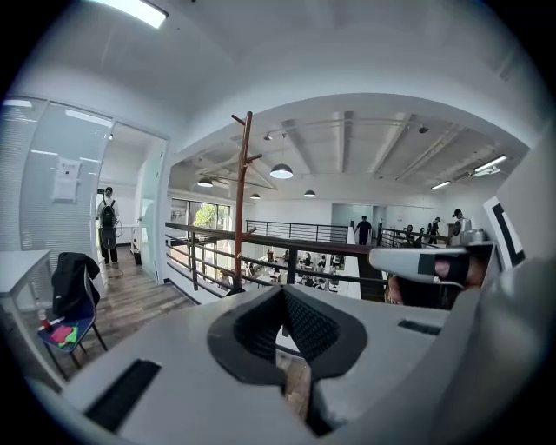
The spot at <310, 201> appears at a camera distance of 6.1 m.
The spot at <299, 203> appears at a camera distance of 6.3 m.
The spot at <393, 224> appears at a camera distance of 5.1 m.
The spot at <260, 206> appears at a camera distance of 7.1 m.
The spot at <180, 270> appears at a camera distance of 1.9 m.
The spot at <251, 148> appears at a camera distance of 4.0 m.
The actual distance between the spot at <180, 270> and the spot at <310, 201> is close to 5.6 m.
